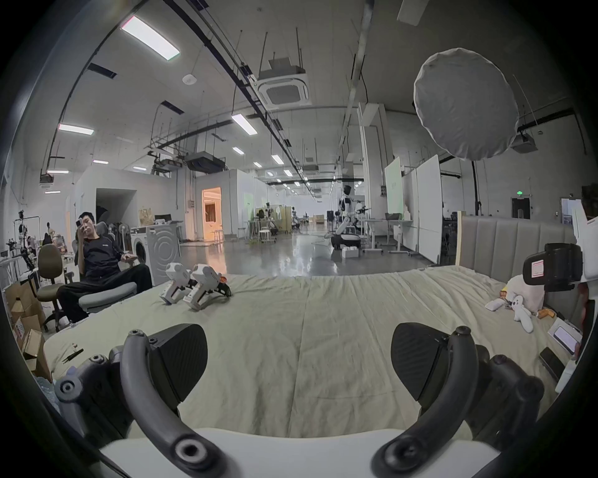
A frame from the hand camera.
(1) What's the length of the vector from the spot at pixel 252,361 to the spot at pixel 158,209, in feet?
Solution: 25.6 ft
(2) How far is the spot at pixel 180,175 from where the picture was taken, in feet?
Solution: 20.2 ft
(3) Which would the camera see as farther away: the spot at pixel 192,132 or the spot at pixel 158,209?
Solution: the spot at pixel 158,209
